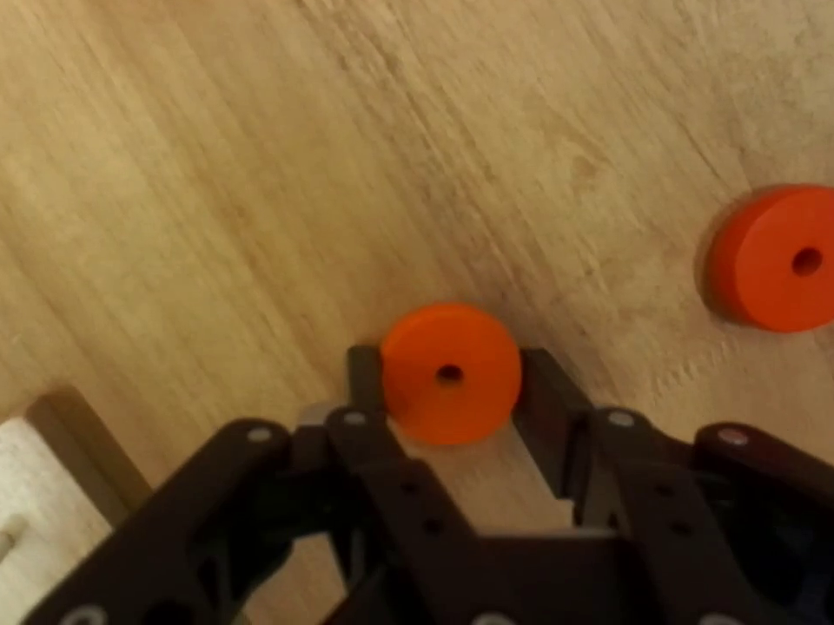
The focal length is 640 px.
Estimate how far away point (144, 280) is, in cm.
15.9
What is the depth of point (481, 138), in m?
0.152
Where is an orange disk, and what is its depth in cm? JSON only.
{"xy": [450, 348], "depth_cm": 15.4}
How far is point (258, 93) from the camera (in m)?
0.148
